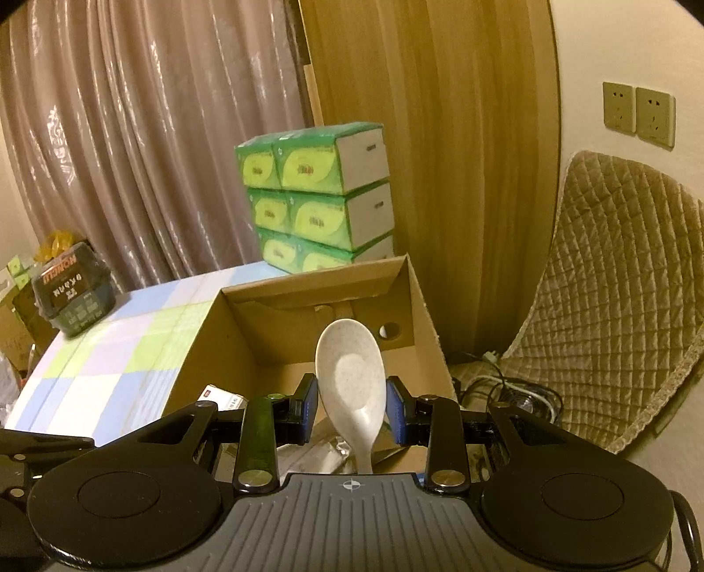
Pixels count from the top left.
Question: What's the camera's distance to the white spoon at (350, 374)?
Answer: Maybe 14.9 centimetres.

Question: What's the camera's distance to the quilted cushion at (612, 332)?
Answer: Maybe 42.8 centimetres.

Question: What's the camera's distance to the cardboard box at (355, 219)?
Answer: Maybe 42.5 centimetres.

